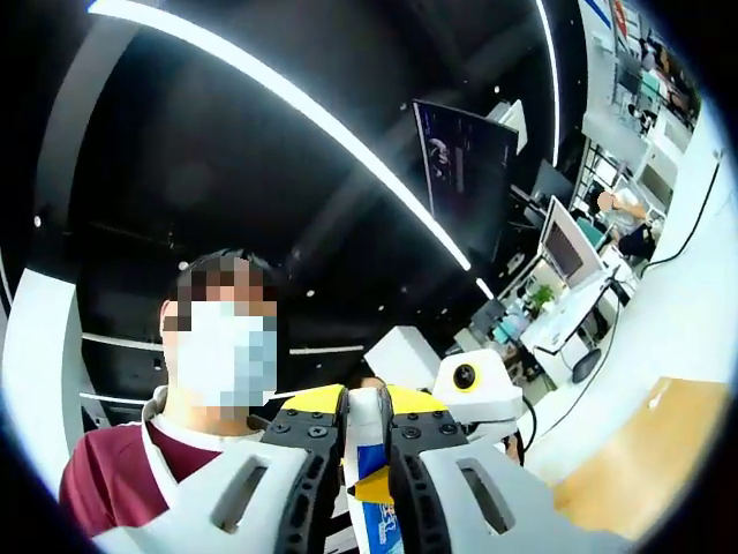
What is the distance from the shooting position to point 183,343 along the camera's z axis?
0.789 feet

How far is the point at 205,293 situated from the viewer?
0.860 ft

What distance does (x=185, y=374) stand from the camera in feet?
0.769

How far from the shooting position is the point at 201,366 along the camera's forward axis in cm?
23.7

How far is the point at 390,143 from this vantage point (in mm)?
2160
